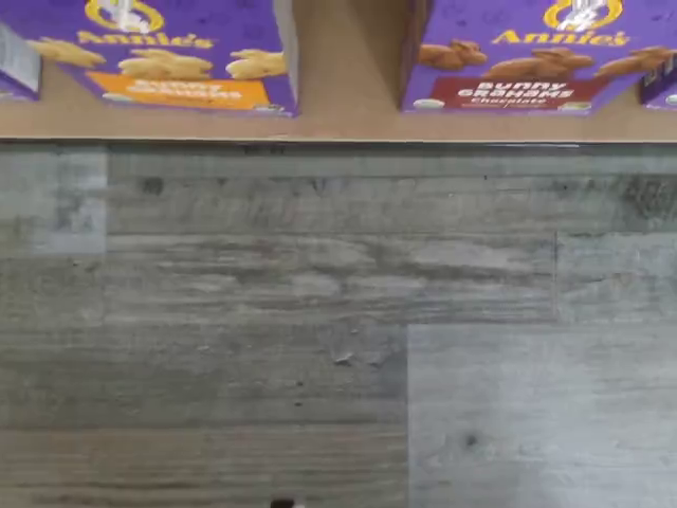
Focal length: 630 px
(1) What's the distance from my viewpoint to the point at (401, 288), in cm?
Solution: The point at (401, 288) lies at roughly 53.0 centimeters from the camera.
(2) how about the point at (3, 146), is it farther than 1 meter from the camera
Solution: no
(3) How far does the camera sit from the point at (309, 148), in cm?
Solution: In this image, the depth of the point at (309, 148) is roughly 53.3 centimeters.
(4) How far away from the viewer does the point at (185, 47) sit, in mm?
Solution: The distance between the lens and the point at (185, 47) is 328 millimeters.
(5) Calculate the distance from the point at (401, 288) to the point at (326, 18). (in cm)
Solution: The vector from the point at (401, 288) to the point at (326, 18) has a length of 21.7 centimeters.
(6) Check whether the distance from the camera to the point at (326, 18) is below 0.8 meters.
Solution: yes
